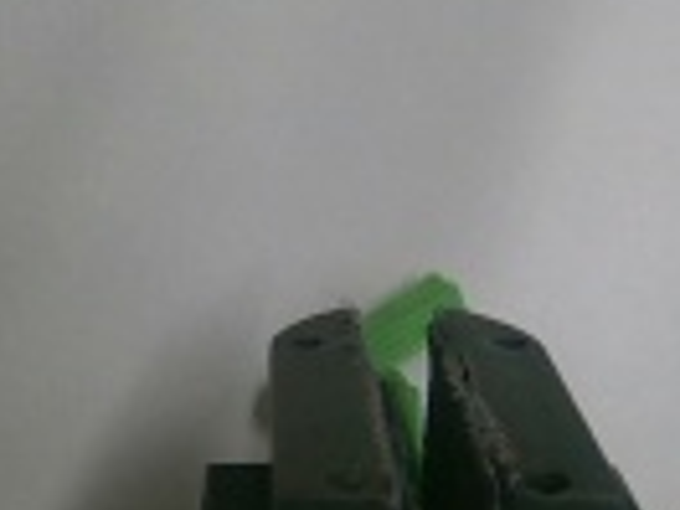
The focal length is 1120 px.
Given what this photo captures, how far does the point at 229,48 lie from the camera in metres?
0.155

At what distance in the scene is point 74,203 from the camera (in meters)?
0.139

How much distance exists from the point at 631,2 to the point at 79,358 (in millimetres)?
98

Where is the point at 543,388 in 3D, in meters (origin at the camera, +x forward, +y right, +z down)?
(0.092, 0.016, 0.011)

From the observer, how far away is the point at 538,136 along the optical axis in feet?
0.513

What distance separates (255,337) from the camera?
13.5 centimetres

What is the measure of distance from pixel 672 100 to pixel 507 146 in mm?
27

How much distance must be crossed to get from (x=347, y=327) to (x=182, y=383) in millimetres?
31

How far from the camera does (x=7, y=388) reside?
0.415 feet

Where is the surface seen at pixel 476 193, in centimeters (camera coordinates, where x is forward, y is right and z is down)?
(15.0, 1.8, -0.8)

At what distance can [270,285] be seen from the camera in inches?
5.46

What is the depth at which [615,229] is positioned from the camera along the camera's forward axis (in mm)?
152

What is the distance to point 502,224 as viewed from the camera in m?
0.149
